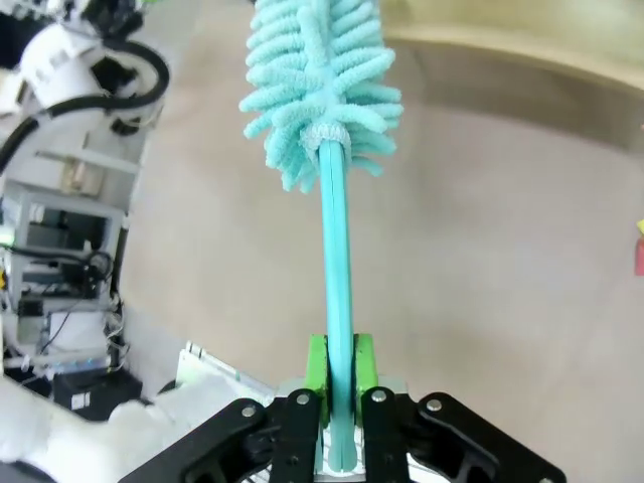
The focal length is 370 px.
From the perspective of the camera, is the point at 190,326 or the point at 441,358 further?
the point at 190,326

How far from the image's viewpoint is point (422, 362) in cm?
40.2

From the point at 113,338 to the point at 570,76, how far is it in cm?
254.1

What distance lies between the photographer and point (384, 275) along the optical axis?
0.432 metres

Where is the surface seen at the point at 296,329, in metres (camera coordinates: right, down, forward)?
(-0.020, 0.105, 0.490)

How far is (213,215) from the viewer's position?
0.579 meters

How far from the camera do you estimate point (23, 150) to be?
40.0cm

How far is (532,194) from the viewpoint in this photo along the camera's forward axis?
1.138 feet

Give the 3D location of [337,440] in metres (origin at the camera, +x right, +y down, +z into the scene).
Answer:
(0.010, 0.070, 0.124)

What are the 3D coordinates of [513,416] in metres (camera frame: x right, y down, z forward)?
(0.228, 0.185, 0.342)

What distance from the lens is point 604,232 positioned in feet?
0.994

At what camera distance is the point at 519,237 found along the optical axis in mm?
354

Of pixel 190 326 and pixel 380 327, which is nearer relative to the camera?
pixel 380 327

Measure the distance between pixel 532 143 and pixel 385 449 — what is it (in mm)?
390

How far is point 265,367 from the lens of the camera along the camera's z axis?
0.512 meters

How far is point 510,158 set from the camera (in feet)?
1.181

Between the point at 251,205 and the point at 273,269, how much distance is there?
103 millimetres

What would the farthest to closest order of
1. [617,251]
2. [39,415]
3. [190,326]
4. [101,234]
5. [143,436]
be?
[101,234]
[190,326]
[143,436]
[39,415]
[617,251]

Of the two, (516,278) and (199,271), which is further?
(199,271)

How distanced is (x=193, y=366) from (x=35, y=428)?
0.965 ft

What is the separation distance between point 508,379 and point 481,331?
6.5cm

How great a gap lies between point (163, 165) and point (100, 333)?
1.905 m

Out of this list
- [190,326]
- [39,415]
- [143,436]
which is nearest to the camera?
[39,415]
